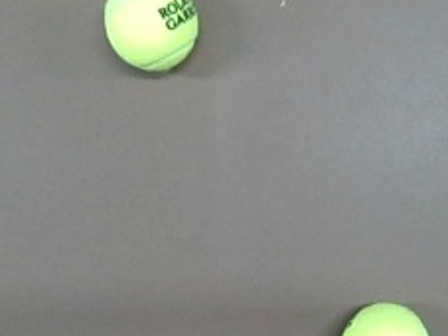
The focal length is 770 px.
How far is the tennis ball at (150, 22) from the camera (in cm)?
54.6
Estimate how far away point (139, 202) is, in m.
0.614
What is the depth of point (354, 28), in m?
0.595
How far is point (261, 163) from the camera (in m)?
0.608
